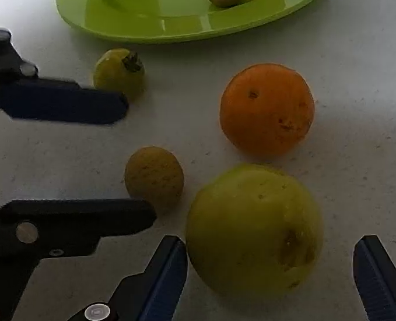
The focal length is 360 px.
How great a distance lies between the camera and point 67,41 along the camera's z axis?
0.783ft

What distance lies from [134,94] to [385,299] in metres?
0.155

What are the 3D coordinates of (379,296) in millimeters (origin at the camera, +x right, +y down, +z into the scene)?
(47, 38, 84)

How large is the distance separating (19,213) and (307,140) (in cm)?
13.1

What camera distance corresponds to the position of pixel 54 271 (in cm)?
15.1

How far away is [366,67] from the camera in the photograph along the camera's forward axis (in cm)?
18.9

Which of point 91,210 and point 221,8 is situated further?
point 221,8

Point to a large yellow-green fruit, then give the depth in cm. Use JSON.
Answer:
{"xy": [253, 229], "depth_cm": 10.3}

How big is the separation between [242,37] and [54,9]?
16.9cm

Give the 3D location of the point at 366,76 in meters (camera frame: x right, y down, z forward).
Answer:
(0.095, -0.048, 0.185)

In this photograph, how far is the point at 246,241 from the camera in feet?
0.337

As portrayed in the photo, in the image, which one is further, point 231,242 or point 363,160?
point 363,160

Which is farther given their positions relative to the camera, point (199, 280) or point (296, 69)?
point (296, 69)

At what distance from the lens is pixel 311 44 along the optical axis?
0.668 feet

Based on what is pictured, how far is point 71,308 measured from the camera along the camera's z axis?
0.141m

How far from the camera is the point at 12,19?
0.275 meters

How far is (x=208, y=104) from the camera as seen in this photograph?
18.8 centimetres

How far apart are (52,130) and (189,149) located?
84 mm
